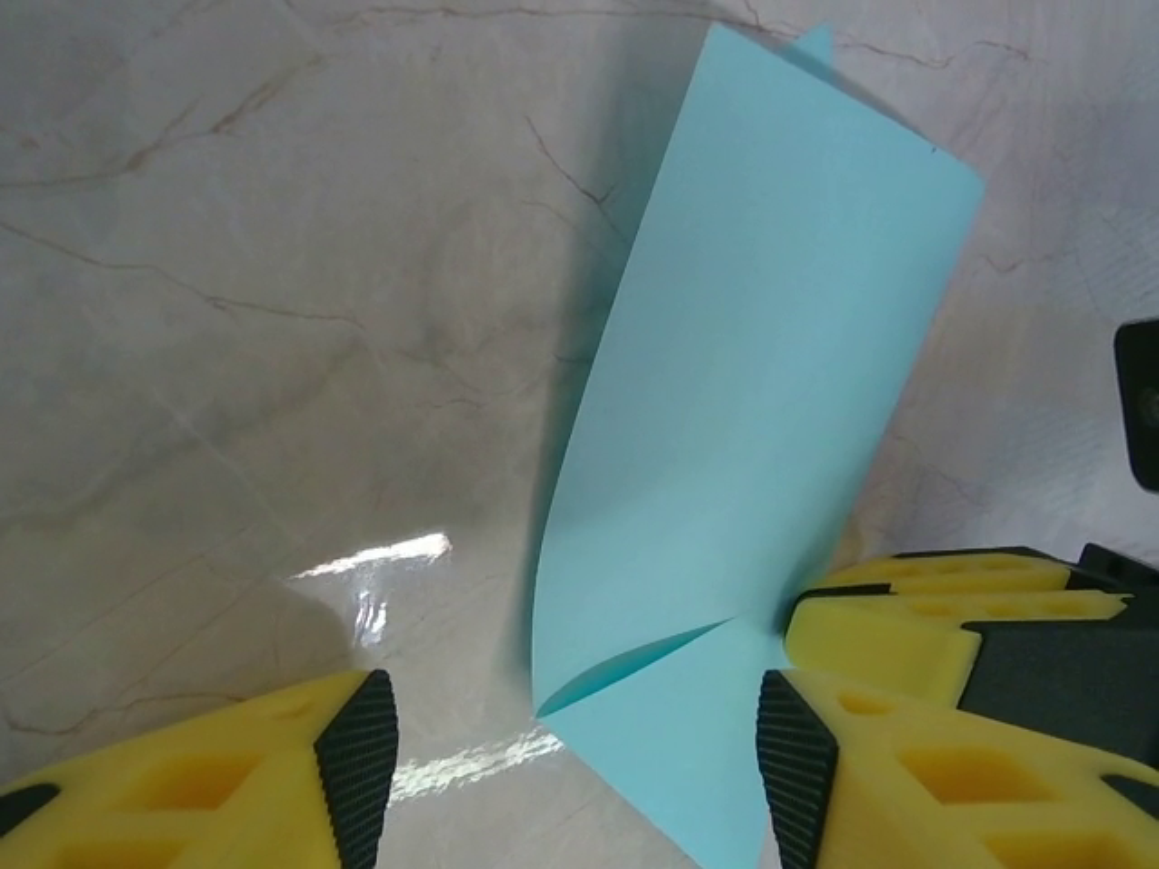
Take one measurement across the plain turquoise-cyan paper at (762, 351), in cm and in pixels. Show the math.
Physical size: about 14.0 cm
Opposite edges: (616, 787), (848, 96)
Apparent size = sqrt((848 - 616)^2 + (787 - 96)^2) = 729 px
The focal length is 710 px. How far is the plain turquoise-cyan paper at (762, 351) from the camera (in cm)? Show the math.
Distance = focal length * physical size / apparent size = 710 * 14.0 / 729 = 13.6 cm
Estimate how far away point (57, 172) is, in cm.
6.1
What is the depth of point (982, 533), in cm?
24.2
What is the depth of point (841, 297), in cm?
14.3
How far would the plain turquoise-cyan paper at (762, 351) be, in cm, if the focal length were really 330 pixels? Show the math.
Distance = focal length * physical size / apparent size = 330 * 14.0 / 729 = 6.3 cm
